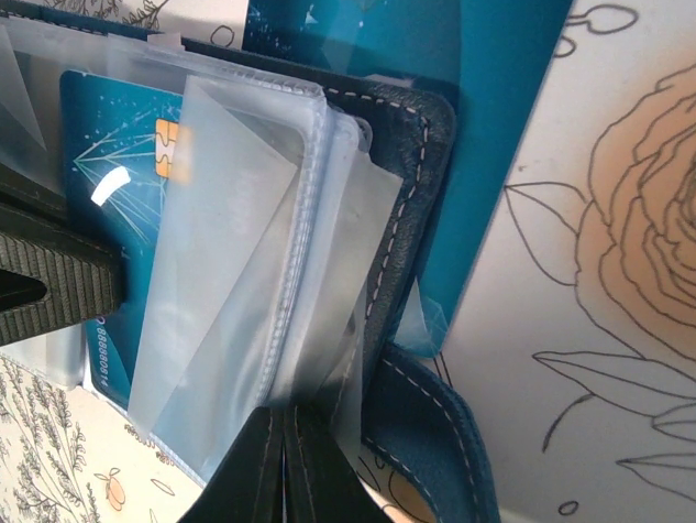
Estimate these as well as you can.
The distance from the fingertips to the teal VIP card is 70 mm.
